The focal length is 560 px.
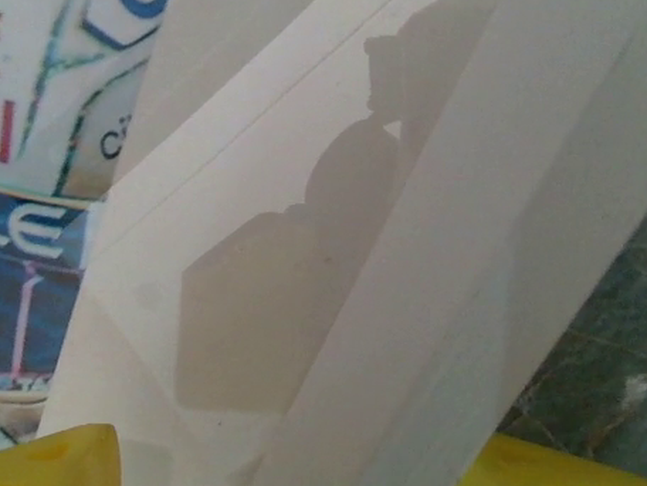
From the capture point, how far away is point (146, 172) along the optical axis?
3.69 inches

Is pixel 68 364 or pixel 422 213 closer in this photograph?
pixel 422 213

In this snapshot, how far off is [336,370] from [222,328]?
22 mm

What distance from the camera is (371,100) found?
8.5cm

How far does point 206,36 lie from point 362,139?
0.030 m

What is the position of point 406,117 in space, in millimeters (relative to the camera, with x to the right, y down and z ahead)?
(12, -19, 85)

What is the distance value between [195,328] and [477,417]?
0.050 metres

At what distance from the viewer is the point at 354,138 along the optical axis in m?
0.087

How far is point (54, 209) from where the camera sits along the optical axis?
98mm

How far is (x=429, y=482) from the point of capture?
83 millimetres

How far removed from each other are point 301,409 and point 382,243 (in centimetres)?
3.4

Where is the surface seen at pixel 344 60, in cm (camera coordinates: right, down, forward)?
(0.3, -2.8, 8.5)

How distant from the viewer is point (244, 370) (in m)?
0.100

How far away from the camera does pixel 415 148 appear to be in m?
0.085

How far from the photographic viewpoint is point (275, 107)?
0.289ft

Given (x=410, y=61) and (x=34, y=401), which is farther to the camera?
(x=34, y=401)

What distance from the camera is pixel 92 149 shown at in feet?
0.309

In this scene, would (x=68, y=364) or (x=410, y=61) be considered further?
(x=68, y=364)

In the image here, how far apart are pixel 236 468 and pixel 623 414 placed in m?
0.068

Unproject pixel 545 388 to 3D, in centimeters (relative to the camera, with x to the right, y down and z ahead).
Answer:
(3.6, 2.4, 9.3)
